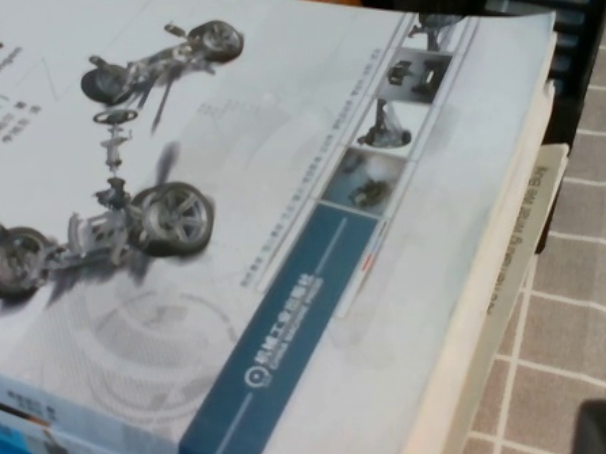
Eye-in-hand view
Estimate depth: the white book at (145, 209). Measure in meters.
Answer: About 0.261 meters.
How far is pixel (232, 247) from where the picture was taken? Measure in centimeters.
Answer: Pixel (232, 247) sits about 25.0 centimeters away.
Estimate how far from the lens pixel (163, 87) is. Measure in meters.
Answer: The camera is 0.301 meters from pixel (163, 87).
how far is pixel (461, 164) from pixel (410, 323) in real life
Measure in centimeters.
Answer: It comes to 6.3 centimeters.
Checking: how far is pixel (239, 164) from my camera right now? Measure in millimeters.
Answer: Roughly 274 millimeters.
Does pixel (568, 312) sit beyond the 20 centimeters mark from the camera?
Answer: Yep.
